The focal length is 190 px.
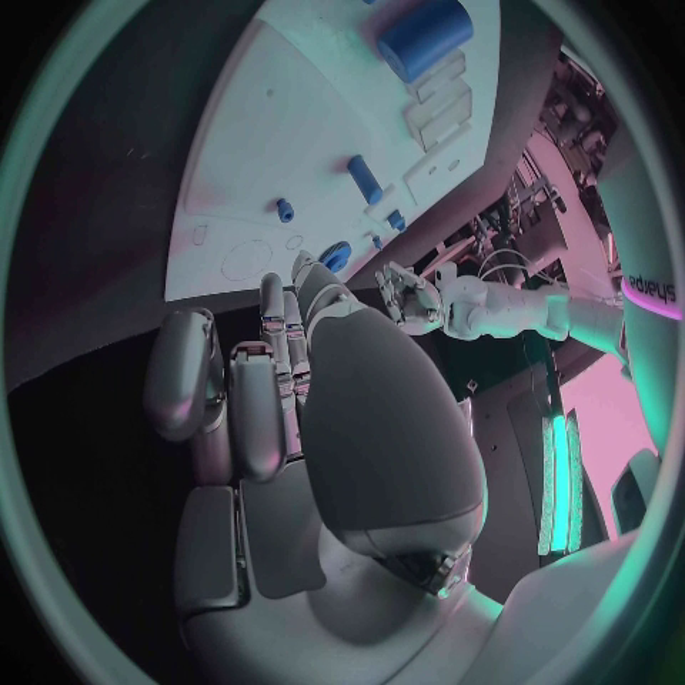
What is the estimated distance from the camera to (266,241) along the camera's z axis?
0.194 metres

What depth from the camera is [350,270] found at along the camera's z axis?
0.419 metres

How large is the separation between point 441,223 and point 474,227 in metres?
1.190

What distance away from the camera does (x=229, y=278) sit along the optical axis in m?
0.213

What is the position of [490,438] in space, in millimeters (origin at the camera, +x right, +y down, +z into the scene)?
(2155, 1093, 2075)

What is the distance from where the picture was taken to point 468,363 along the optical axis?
2808 millimetres

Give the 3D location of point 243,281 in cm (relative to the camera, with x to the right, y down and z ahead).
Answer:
(-12.6, -6.5, 23.6)

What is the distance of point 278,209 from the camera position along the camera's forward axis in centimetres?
14.7

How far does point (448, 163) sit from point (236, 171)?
0.274 m

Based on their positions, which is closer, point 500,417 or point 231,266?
point 231,266

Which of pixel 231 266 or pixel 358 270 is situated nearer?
pixel 231 266

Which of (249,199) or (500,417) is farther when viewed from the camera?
(500,417)

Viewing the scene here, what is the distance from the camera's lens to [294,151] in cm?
11.7

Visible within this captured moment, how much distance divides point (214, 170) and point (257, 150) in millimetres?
31

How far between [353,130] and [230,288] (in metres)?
0.208

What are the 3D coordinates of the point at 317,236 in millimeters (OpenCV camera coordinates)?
(-26, -112, 239)

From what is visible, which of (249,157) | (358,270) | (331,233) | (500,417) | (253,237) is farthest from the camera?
(500,417)

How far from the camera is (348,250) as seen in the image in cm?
30.4

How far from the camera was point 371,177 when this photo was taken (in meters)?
0.138

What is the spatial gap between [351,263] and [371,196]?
253mm

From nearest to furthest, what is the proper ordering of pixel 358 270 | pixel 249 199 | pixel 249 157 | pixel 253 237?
pixel 249 157 < pixel 249 199 < pixel 253 237 < pixel 358 270

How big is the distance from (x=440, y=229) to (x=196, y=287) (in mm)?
611

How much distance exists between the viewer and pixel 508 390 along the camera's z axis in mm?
2416
